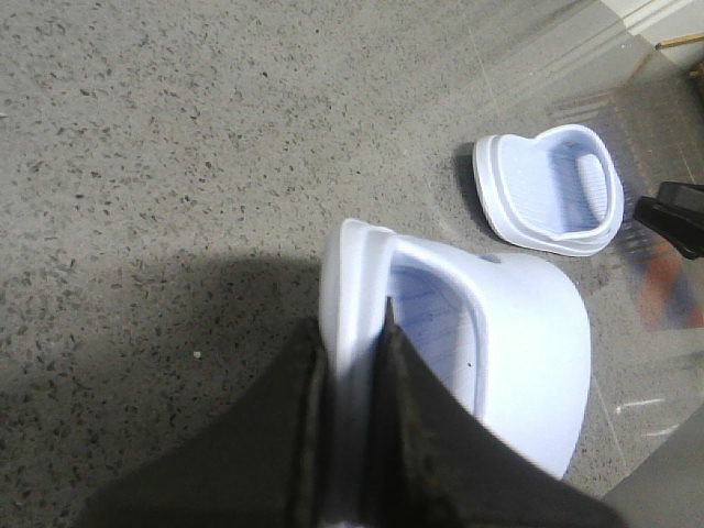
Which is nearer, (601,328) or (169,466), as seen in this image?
(169,466)

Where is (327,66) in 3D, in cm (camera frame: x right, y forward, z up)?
(-1.5, 32.1, 10.3)

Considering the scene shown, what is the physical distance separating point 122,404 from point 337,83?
0.712ft

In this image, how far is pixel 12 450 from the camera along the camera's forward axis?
5.95 inches

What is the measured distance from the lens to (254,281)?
0.228 metres

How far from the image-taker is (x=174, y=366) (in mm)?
191

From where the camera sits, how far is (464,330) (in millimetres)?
170

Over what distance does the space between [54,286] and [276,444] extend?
135mm

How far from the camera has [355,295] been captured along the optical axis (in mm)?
124

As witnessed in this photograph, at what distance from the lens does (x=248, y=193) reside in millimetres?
243

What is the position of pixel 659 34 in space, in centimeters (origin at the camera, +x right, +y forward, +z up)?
(63.6, 112.9, 42.5)

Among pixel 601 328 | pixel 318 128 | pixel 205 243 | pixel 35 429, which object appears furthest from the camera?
pixel 601 328

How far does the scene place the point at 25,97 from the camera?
190 mm

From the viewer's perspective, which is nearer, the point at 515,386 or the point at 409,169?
the point at 515,386

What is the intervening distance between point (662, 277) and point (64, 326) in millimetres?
632

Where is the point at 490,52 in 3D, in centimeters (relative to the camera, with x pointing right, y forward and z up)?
(12.9, 51.0, 17.6)

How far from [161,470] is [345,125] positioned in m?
0.267

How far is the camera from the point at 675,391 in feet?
1.701

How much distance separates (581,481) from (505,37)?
414 millimetres

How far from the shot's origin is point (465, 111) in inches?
16.85

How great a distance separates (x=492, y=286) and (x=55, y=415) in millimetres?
137

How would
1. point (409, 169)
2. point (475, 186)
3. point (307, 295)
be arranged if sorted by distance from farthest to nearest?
1. point (475, 186)
2. point (409, 169)
3. point (307, 295)

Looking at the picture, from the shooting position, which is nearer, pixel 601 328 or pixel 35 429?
pixel 35 429
